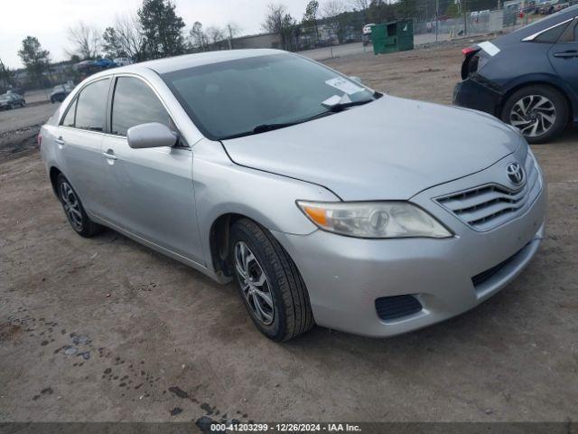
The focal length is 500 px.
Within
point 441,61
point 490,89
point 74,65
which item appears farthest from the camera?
point 74,65

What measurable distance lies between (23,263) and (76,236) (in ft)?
2.04

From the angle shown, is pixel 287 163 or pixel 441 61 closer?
pixel 287 163

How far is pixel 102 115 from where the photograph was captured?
4090 millimetres

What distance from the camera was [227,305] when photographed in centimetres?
341

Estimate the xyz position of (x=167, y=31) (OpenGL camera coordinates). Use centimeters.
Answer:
(-1622, 2479, -6612)

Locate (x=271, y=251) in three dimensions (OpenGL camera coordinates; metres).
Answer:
(-0.09, -0.18, -2.52)

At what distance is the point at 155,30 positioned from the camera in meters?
66.1

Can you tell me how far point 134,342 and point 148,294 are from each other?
2.13 ft

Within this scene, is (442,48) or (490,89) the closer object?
(490,89)

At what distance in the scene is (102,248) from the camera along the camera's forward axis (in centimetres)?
480

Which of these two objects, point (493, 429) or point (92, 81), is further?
point (92, 81)

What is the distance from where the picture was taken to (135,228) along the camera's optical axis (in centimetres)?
383

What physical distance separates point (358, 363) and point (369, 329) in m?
0.35

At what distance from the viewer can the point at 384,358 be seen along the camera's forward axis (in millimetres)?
2615

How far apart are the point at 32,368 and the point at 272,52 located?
2877mm

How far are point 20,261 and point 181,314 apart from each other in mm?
2393

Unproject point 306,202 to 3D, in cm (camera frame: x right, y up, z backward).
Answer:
(8, 7, -235)

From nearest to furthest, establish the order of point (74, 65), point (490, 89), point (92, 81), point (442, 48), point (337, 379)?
point (337, 379) → point (92, 81) → point (490, 89) → point (442, 48) → point (74, 65)

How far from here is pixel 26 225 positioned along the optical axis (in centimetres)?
592

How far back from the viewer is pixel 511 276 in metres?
2.54

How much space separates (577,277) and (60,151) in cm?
438

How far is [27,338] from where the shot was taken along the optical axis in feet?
11.2
